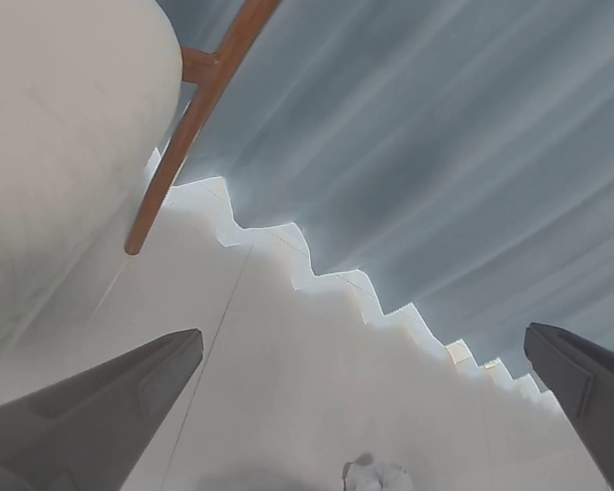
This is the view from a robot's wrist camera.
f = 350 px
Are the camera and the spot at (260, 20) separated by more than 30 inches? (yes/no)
No.
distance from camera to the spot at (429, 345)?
37.3 inches.
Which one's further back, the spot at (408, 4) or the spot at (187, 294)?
The spot at (187, 294).
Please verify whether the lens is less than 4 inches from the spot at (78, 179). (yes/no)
No.
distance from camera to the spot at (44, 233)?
4.7 inches.
